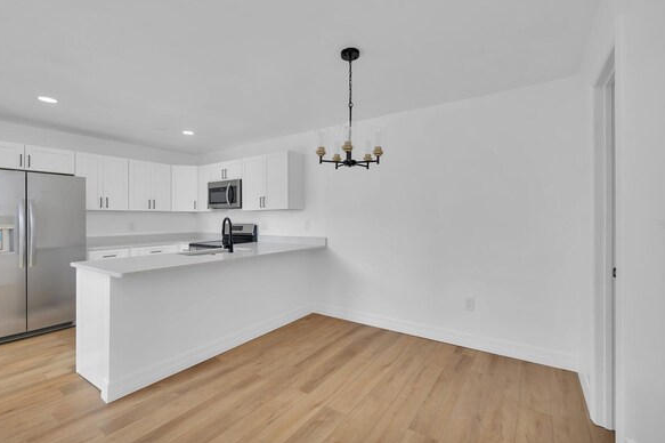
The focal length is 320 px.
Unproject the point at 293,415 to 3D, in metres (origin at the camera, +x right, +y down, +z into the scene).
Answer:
(-0.24, 1.22, 1.98)

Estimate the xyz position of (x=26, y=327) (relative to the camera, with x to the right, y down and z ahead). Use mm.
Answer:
(-3145, 1086, 3263)

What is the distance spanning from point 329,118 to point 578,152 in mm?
2380

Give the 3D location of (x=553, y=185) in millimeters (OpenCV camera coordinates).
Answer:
(1838, -299, 2619)

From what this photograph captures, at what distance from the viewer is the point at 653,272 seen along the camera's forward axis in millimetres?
1100

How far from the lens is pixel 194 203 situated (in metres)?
5.05

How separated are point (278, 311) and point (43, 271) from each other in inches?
99.5

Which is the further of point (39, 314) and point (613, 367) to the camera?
point (39, 314)

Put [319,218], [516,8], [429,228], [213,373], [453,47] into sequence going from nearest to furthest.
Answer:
[516,8] → [453,47] → [213,373] → [429,228] → [319,218]

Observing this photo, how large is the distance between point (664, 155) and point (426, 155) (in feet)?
7.47

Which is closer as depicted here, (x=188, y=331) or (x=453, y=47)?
(x=453, y=47)

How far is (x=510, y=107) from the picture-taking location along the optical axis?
110 inches

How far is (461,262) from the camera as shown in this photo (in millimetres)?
3047

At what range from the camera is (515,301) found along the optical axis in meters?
2.79

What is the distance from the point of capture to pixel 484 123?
2929 mm

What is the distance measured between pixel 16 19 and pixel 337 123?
276 cm

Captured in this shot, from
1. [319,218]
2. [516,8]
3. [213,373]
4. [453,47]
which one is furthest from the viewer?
[319,218]

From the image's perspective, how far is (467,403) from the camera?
212cm

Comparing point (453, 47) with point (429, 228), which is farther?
point (429, 228)

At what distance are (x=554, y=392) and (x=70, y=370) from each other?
3712mm

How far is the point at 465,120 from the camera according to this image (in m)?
3.02

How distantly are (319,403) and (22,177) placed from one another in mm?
3702

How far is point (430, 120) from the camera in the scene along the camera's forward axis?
3.22 meters
